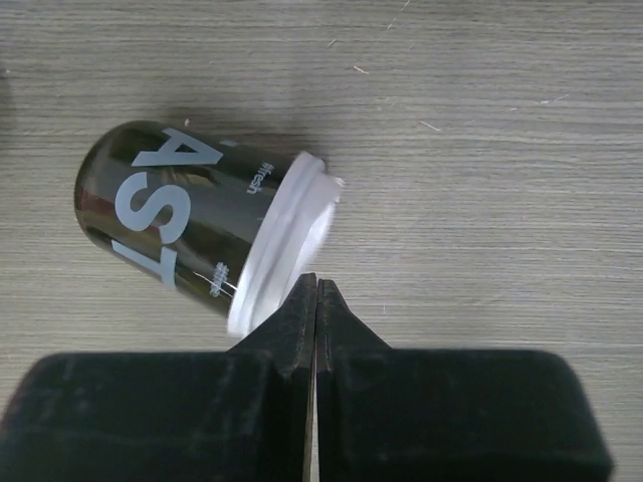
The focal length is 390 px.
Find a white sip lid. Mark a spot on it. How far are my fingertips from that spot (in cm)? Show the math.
Where the fingertips would meet: at (315, 288), depth ≈ 14.9 cm
White sip lid: at (297, 220), depth ≈ 14.7 cm
Forward = object depth - fingertip depth = 14.7 - 14.9 = -0.2 cm
Right of the fingertips ≈ -0.7 cm
Down from the fingertips ≈ -2.5 cm
Straight-line distance = sqrt(forward^2 + right^2 + down^2) = sqrt((-0.2)^2 + (-0.7)^2 + (-2.5)^2) = 2.6 cm
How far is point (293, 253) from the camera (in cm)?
14.9
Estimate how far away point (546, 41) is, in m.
0.19
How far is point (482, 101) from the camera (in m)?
0.20
